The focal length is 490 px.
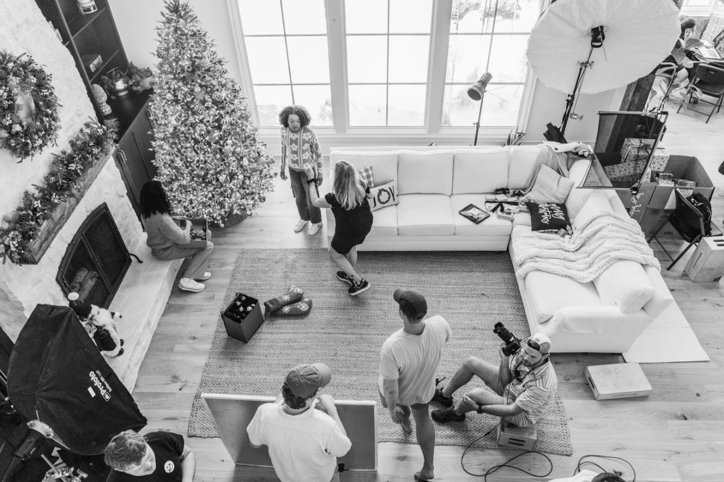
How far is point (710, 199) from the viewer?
183 inches

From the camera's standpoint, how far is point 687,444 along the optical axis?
10.9 ft

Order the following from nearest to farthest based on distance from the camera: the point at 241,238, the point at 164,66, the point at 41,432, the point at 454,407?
the point at 41,432 < the point at 454,407 < the point at 164,66 < the point at 241,238

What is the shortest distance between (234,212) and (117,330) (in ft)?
5.26

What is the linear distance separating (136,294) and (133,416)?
1489mm

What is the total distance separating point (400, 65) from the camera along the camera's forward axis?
567 centimetres

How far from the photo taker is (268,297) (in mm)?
4461

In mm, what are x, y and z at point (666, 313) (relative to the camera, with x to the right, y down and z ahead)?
(2615, 627, 4211)

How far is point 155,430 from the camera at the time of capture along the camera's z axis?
3.49m

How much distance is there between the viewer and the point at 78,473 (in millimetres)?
2635

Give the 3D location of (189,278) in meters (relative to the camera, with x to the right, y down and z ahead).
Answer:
(-1.59, 0.34, 4.53)

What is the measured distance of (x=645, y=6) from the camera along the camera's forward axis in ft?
12.4

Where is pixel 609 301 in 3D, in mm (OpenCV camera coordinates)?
(1885, 461, 3736)

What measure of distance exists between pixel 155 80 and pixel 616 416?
4.88 m

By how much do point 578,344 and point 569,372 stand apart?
9.0 inches

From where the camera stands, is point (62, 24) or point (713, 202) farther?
point (713, 202)

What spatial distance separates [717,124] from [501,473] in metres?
6.04

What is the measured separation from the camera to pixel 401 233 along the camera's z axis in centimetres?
464

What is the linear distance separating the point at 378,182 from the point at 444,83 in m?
1.72

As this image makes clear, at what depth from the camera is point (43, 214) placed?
3281mm

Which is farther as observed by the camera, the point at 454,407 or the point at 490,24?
the point at 490,24

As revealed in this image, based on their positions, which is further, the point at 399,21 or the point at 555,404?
the point at 399,21

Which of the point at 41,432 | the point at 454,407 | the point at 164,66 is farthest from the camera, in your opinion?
the point at 164,66
